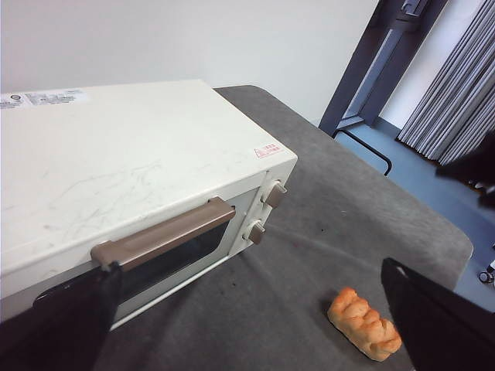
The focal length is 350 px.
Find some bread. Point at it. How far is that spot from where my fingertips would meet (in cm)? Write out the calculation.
Where the fingertips would meet: pixel (256, 270), depth ≈ 12.3 cm
Bread: pixel (373, 334), depth ≈ 48.4 cm
Ahead = object depth − fingertip depth = 48.4 − 12.3 = 36.1 cm
Right of the fingertips ≈ 16.4 cm
Down from the fingertips ≈ 17.4 cm
Distance = √(ahead² + right² + down²) = √(36.1² + 16.4² + 17.4²) = 43.3 cm
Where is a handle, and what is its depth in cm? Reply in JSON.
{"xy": [136, 249], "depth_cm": 27.4}
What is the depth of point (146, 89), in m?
0.459
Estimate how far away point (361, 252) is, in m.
0.685
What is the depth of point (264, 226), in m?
0.647
